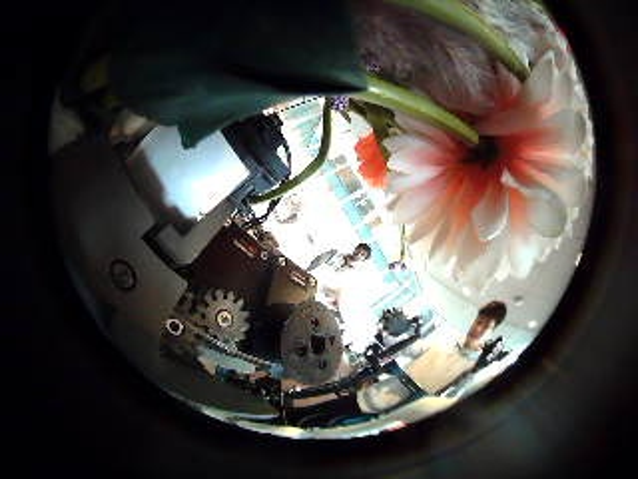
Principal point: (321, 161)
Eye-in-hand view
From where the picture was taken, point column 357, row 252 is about 5.1 feet away.
